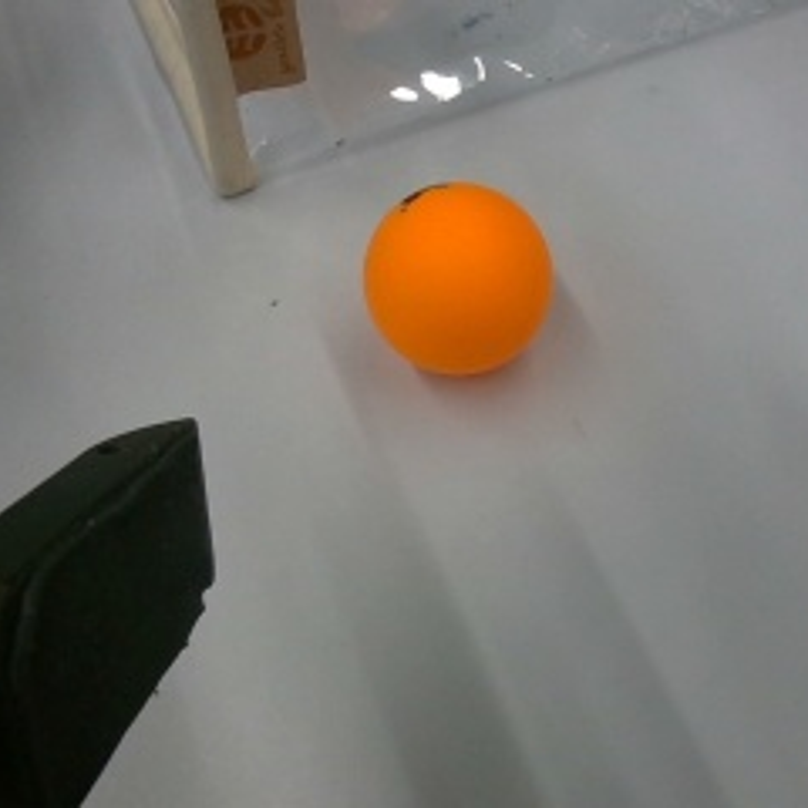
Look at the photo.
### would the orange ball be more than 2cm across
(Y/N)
Y

